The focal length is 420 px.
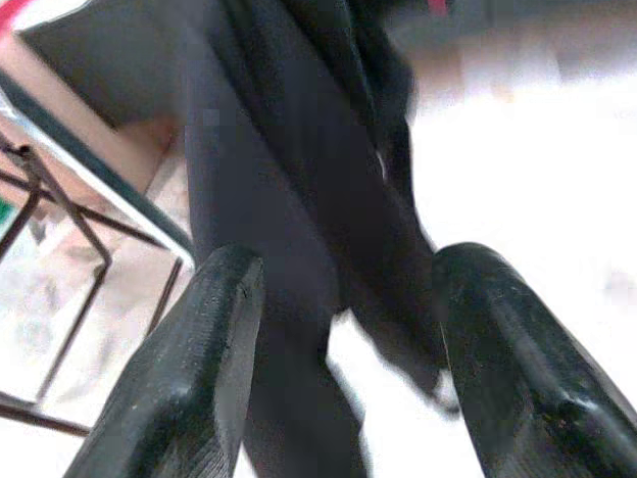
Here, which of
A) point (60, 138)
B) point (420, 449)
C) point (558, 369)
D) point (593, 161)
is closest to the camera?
point (558, 369)

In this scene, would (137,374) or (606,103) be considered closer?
(137,374)

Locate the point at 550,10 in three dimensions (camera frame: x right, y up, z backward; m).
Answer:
(0.445, 0.437, -0.796)

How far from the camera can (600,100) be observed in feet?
2.935

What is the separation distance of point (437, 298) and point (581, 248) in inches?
32.09

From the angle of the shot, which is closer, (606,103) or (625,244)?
(625,244)

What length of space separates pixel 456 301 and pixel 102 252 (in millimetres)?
1053

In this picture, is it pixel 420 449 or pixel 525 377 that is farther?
pixel 420 449

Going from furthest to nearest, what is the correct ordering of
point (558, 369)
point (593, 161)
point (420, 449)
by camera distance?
1. point (593, 161)
2. point (420, 449)
3. point (558, 369)

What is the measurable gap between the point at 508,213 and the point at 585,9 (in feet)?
1.334

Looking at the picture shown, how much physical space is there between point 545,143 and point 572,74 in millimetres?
207

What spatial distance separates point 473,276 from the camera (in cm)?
7.6

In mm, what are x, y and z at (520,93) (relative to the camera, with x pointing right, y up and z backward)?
(480, 346, -989)

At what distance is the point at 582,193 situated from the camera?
32.09 inches

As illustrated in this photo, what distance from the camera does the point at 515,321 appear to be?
64 mm

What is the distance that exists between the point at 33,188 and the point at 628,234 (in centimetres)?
107.5

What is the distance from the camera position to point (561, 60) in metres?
0.987

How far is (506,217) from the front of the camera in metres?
0.849

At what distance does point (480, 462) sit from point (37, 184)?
867 millimetres

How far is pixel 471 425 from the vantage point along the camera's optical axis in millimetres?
77

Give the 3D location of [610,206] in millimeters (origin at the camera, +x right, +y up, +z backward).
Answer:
(553, 61, -782)

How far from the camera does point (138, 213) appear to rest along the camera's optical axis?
451 mm

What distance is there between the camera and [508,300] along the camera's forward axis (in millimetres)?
68
